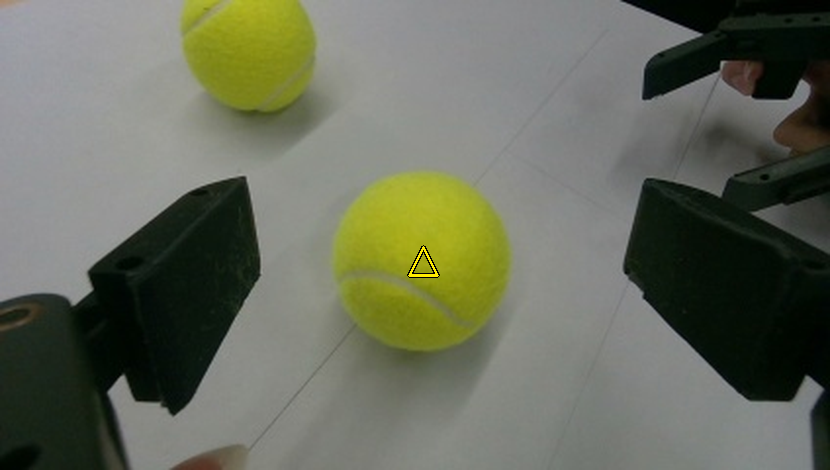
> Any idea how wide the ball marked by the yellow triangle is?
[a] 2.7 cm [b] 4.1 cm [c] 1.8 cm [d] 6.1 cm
[d] 6.1 cm
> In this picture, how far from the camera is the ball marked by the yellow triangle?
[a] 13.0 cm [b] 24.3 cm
[a] 13.0 cm
